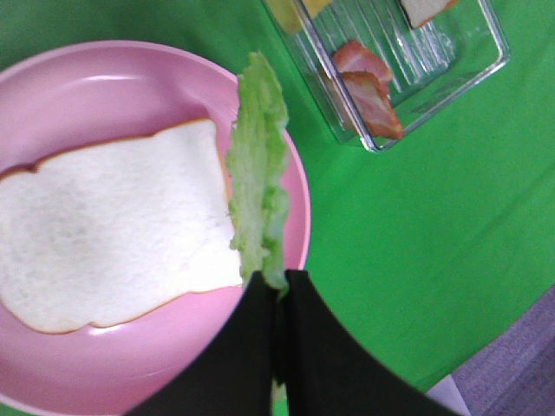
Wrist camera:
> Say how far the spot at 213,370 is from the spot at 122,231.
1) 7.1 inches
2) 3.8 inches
1
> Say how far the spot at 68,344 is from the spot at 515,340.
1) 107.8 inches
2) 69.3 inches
2
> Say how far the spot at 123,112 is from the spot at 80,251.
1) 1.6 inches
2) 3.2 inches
2
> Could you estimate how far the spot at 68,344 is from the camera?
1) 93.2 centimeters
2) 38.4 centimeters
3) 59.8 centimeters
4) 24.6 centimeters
4
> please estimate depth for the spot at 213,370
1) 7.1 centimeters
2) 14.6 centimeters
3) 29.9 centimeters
1
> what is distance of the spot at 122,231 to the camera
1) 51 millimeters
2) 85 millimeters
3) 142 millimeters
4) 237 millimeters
4
